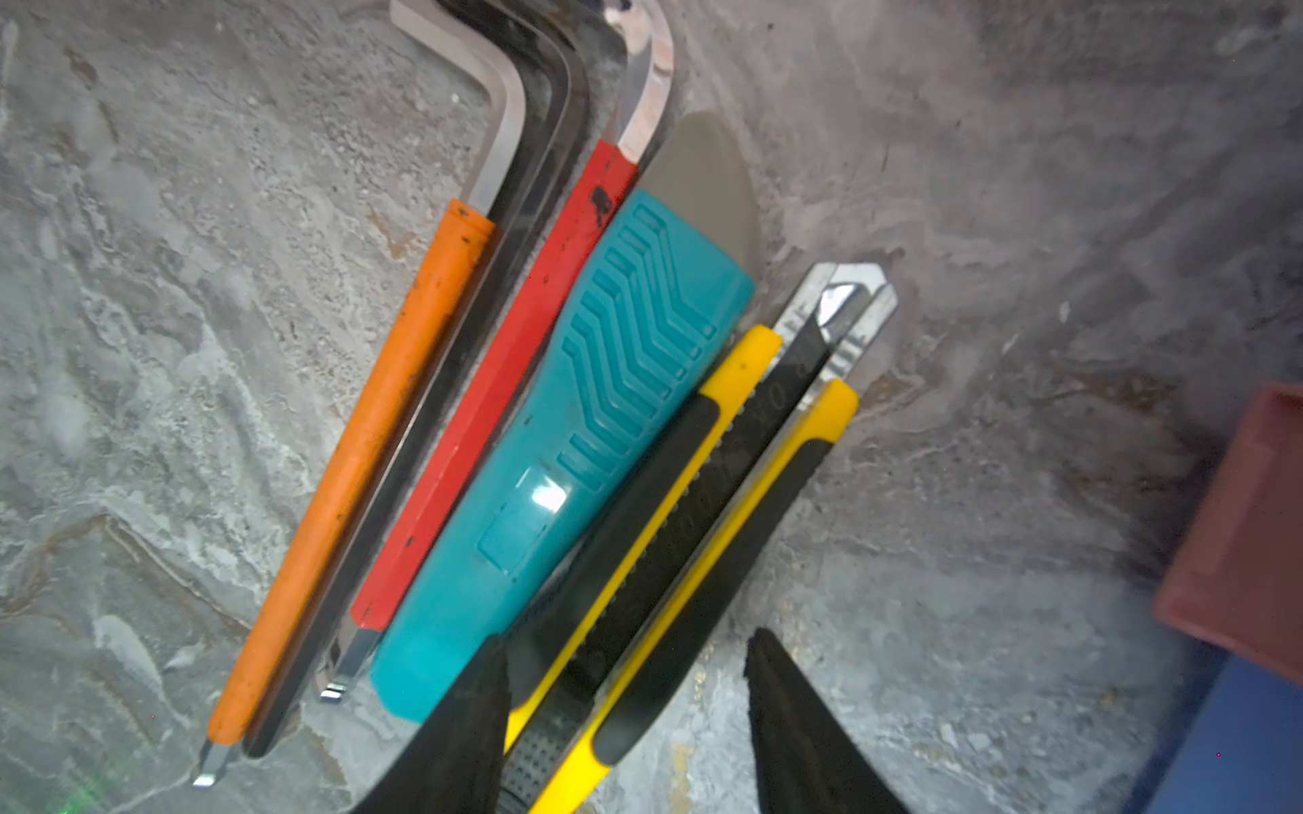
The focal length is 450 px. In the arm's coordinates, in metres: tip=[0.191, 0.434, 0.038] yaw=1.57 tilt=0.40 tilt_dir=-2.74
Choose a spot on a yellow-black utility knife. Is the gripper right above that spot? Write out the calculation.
Yellow-black utility knife: pixel (704, 494)
Spot straight below the gripper: (616, 650)
Gap right in the image ≈ 0.018 m
Gap up in the image ≈ 0.032 m
Image right, in the arm's axes = (cos(yaw), sin(yaw)) = (cos(1.57), sin(1.57)) = (0.001, 1.000)
Image up, in the arm's axes = (-sin(yaw), cos(yaw)) = (-1.000, 0.001)
Move = gap right × image right + gap up × image up = 0.018 × (0.001, 1.000) + 0.032 × (-1.000, 0.001) = (-0.032, 0.018) m
New position = tip + move = (0.191, 0.434) + (-0.032, 0.018) = (0.159, 0.452) m
Distance to move = √((-0.032)² + 0.018²) = 0.037 m
Lined up (within 0.02 m)? 0.037 ≥ 0.02, so no
